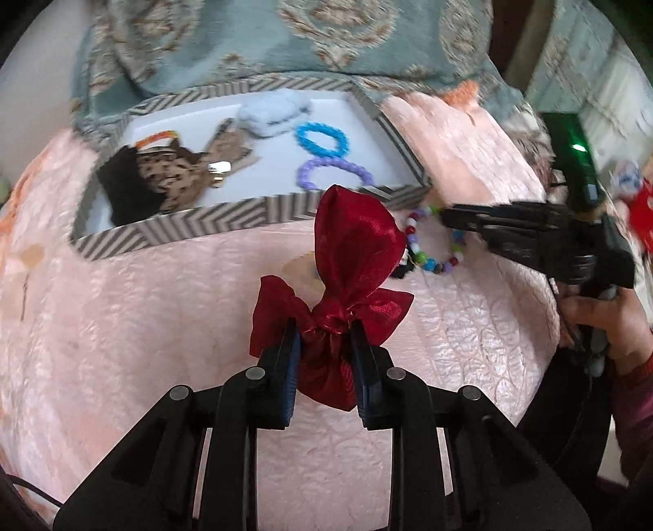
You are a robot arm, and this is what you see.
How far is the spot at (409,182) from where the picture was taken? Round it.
9 in.
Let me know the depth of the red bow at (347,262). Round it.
4 in.
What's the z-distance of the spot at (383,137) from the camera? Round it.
10 in.
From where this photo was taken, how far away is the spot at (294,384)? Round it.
3 in.
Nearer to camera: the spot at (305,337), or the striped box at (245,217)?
The spot at (305,337).
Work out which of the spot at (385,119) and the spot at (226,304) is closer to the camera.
The spot at (226,304).
